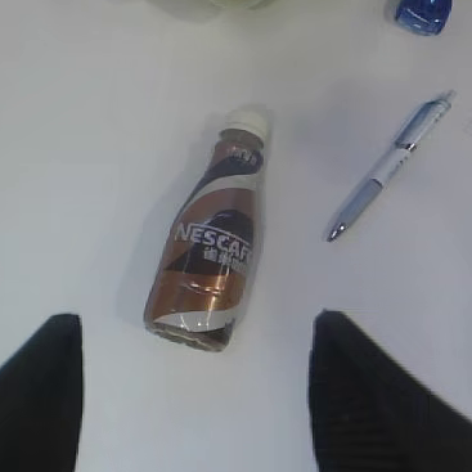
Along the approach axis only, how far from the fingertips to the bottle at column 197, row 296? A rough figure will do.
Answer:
~23 cm
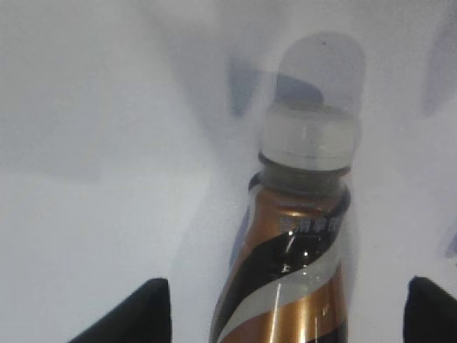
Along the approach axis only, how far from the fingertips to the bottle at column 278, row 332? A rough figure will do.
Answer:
~2 cm
